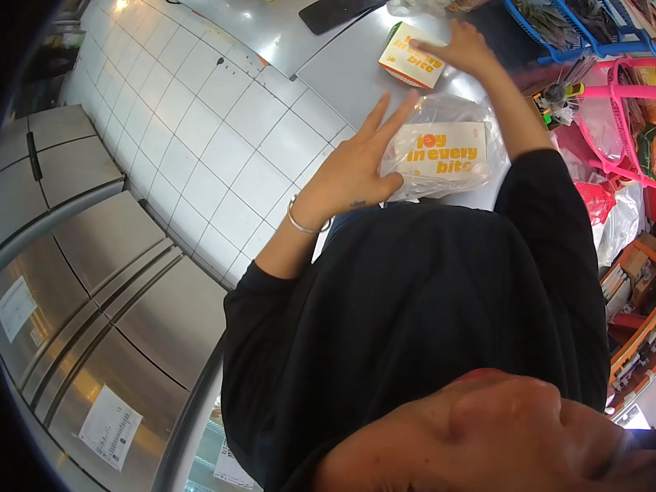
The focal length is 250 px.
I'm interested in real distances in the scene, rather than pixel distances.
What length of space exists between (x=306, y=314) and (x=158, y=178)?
1.95 meters

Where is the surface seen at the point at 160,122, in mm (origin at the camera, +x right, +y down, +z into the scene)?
(-1305, -891, 1408)

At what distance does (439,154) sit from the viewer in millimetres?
395

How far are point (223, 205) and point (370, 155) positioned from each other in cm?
151.0

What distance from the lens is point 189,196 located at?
157.5cm

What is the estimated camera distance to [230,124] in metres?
1.32

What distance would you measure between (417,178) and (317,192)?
15.4 centimetres

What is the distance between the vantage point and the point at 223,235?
162.1cm

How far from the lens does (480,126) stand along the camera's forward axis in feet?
1.18

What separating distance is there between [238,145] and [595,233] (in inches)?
68.33

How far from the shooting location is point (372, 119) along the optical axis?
27.8 cm

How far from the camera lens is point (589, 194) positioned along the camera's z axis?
34.0cm

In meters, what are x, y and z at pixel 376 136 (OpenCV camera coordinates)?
(0.051, -0.122, 0.258)

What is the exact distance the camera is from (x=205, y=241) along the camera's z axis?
5.499ft

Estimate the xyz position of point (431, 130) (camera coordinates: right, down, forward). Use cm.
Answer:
(17.5, -20.5, 38.3)

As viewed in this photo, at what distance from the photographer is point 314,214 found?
26.6 cm
